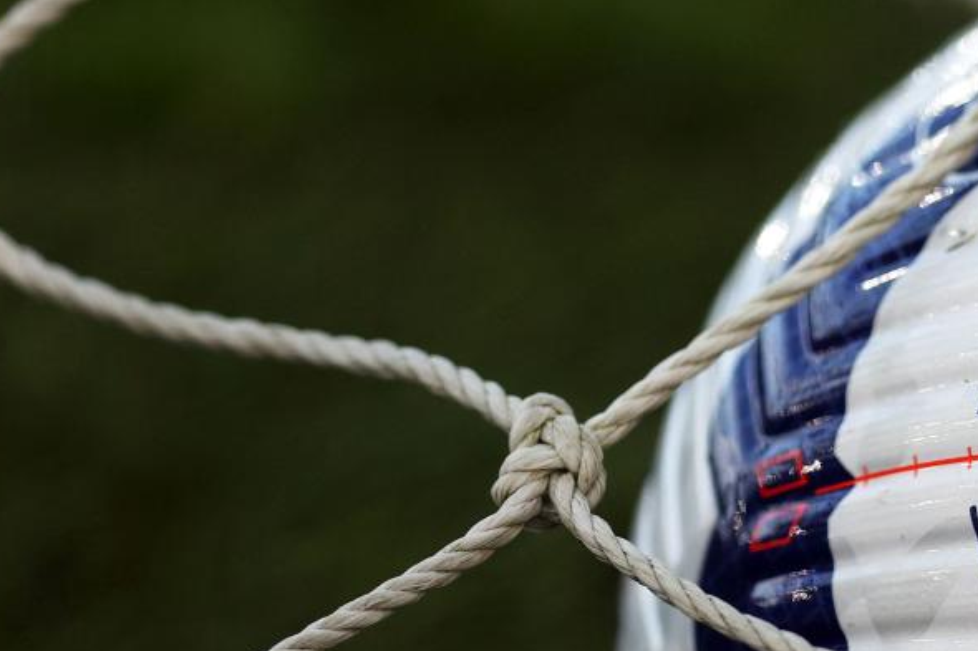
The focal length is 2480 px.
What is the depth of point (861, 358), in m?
0.34
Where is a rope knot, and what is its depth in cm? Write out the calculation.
Location: (551, 456)
Edge pixels: (542, 395), (559, 522)
Size in pixels = sqrt((559 - 542)**2 + (522 - 395)**2) = 128 px
Actual size ~ 1.7 cm
Distance = focal length * actual size / size in pixels = 2480 * 1.7 / 128 = 32.9 cm
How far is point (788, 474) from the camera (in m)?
0.34
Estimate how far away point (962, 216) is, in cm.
34.2
